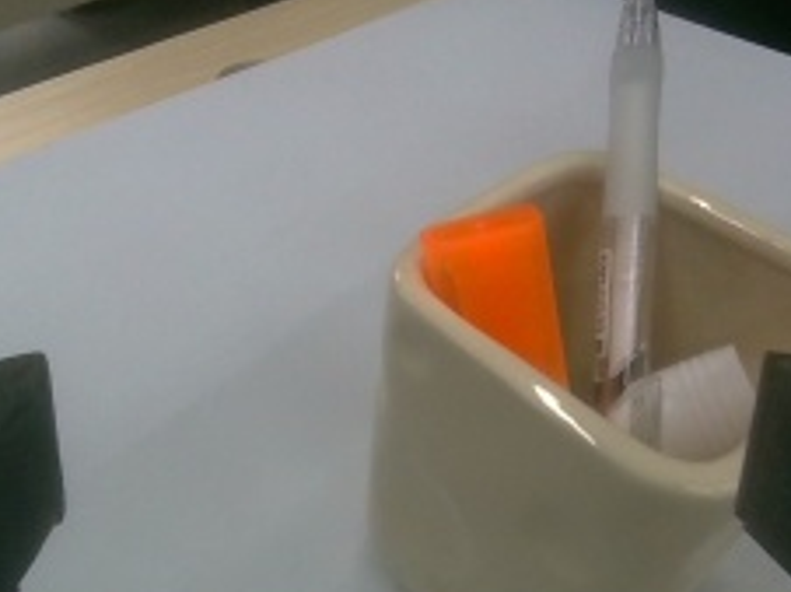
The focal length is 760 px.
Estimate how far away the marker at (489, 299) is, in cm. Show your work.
Physical size ≈ 2.1 cm
Edges: (450, 305), (554, 291)
Size in the image = √((554 - 450)² + (305 - 291)²) = 105 px
Depth = focal length × physical size / size in the image = 760 × 2.1 / 105 = 15.2 cm
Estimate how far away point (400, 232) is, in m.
0.339
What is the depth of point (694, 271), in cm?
18.1
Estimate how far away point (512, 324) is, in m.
0.149
